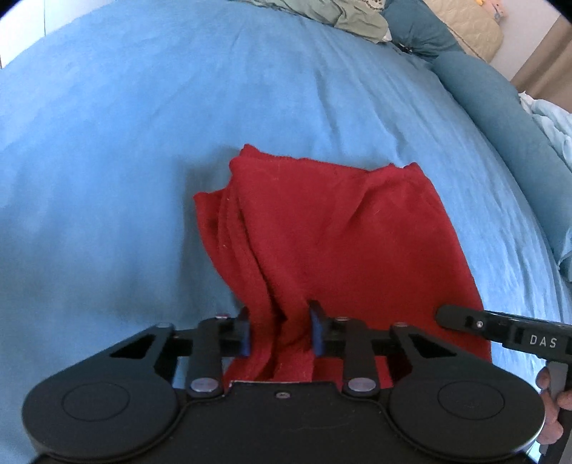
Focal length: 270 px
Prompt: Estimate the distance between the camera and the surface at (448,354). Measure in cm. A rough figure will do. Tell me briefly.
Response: I'd estimate 7 centimetres.

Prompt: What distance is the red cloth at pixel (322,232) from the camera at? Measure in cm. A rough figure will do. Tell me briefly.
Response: Roughly 18 centimetres.

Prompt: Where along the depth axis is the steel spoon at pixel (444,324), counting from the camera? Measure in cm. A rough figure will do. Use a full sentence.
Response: I can't tell, because I don't see any steel spoon.

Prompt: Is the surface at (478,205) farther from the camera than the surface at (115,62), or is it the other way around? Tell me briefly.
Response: The surface at (478,205), I'd say.

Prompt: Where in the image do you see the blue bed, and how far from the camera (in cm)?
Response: (143,143), 19 centimetres

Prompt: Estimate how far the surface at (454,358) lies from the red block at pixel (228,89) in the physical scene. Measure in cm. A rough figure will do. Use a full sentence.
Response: I'd need a view that shows the red block, and this one doesn't.

